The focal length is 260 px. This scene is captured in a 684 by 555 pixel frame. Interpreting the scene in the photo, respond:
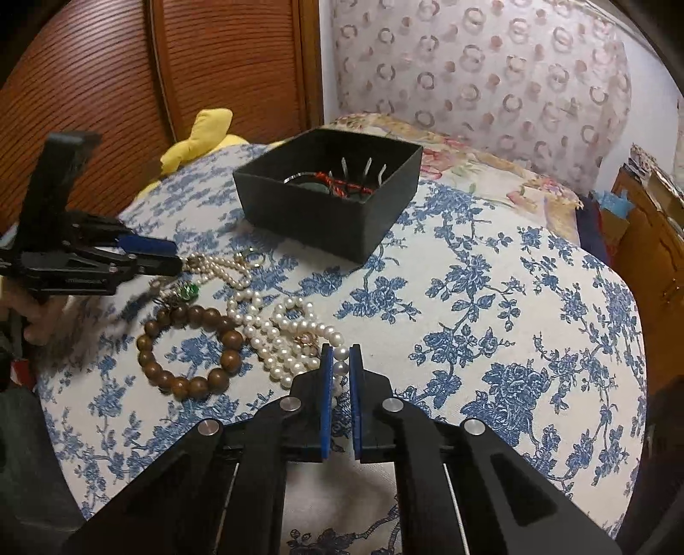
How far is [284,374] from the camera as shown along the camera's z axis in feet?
0.475

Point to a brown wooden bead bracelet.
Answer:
(233, 340)

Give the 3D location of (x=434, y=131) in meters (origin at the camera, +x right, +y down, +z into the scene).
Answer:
(0.721, -1.207, 1.669)

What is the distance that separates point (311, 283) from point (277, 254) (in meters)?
0.044

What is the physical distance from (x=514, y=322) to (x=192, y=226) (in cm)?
31.3

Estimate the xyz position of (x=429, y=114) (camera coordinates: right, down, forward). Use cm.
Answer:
(67.0, -131.1, 158.9)

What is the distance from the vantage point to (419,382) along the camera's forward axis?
0.459 ft

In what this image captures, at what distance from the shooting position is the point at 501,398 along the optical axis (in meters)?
0.127

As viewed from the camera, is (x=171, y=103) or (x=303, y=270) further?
(x=171, y=103)

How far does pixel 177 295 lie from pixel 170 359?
0.055 metres

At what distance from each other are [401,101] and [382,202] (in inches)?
80.40

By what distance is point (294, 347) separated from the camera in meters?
0.156

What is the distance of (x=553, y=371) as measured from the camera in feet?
0.433

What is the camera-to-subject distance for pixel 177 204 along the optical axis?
28.4 centimetres

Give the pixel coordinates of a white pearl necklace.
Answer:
[274, 337]

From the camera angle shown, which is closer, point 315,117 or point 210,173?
point 210,173

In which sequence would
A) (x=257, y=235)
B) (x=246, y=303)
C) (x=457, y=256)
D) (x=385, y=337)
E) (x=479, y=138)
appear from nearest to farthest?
(x=385, y=337) < (x=246, y=303) < (x=457, y=256) < (x=257, y=235) < (x=479, y=138)

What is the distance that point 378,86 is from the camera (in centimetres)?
160.7

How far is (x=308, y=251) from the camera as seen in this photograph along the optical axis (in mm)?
211
